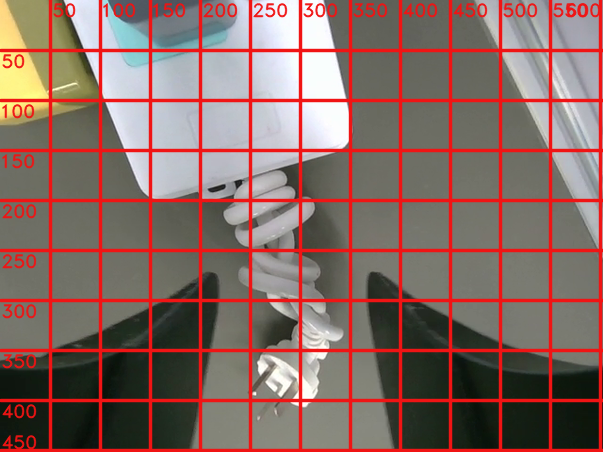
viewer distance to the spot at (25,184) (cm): 16.7
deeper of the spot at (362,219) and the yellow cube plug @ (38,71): spot at (362,219)
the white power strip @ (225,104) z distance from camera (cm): 13.3
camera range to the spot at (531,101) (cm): 18.0
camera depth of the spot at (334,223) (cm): 18.5
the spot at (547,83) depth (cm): 17.8
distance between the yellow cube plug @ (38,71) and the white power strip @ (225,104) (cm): 6.7
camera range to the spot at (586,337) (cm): 22.4
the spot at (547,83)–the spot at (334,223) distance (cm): 12.5
